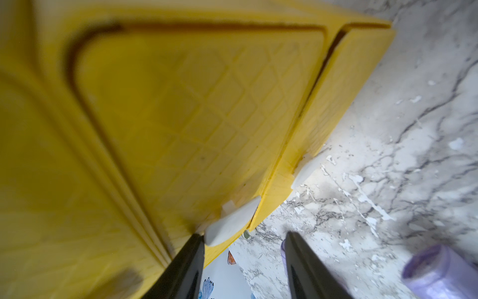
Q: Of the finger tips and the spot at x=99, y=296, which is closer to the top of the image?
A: the finger tips
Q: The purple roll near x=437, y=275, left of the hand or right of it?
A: right
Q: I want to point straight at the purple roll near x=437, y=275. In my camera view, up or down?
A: down
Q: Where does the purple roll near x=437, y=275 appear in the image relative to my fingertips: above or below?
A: below
